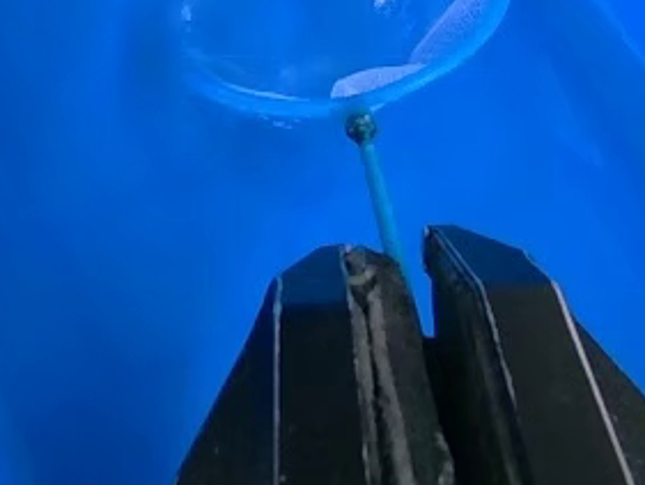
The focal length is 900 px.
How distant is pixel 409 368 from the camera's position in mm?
72

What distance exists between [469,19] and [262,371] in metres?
0.118

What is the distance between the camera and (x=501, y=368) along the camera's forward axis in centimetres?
6.7

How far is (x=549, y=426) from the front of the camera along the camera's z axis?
0.206 ft

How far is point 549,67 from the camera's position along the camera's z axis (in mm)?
213

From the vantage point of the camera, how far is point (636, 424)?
65mm

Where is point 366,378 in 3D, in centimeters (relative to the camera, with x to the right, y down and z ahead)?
(0.3, 1.0, 6.9)

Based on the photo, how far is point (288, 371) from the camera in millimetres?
68

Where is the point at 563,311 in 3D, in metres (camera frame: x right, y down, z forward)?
(0.019, 0.006, 0.073)

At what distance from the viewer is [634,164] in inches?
8.19

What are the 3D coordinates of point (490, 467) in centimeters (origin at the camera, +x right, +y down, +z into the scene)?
(1.2, 1.6, 6.3)

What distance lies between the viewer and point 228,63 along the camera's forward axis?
0.179m

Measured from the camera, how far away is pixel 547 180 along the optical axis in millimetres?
200
